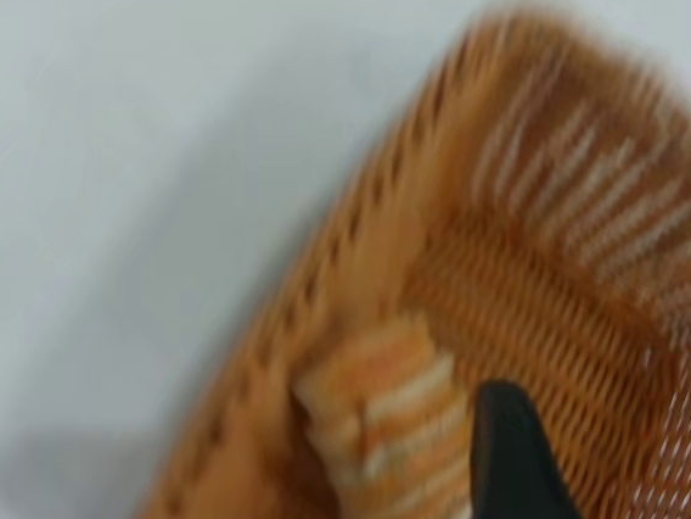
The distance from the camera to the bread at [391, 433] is 26.1 cm.
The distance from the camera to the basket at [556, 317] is 35.4 cm.
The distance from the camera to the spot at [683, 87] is 43.4 cm.
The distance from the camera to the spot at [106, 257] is 32.1 cm.
